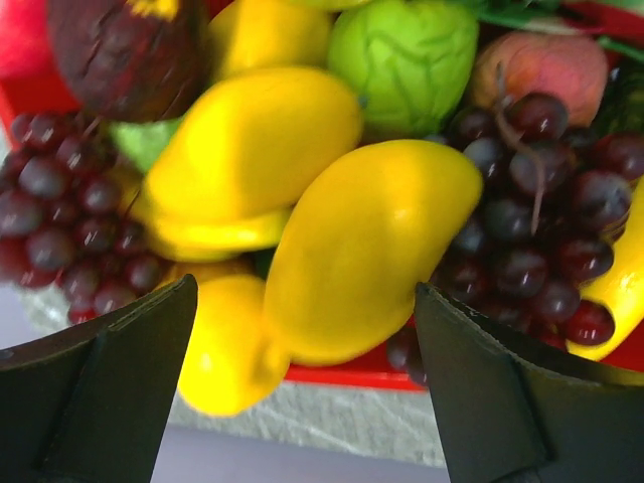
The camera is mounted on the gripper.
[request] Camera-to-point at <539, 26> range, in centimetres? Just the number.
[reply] 16.8
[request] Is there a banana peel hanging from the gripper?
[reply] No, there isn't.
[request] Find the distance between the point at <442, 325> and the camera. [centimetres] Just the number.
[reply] 11.7
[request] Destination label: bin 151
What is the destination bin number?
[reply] Bin 151
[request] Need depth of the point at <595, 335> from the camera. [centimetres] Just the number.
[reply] 15.5
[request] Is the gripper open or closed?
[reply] The gripper is open.
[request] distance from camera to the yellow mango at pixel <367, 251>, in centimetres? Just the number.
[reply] 13.8
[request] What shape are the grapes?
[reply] The grapes are small and round.
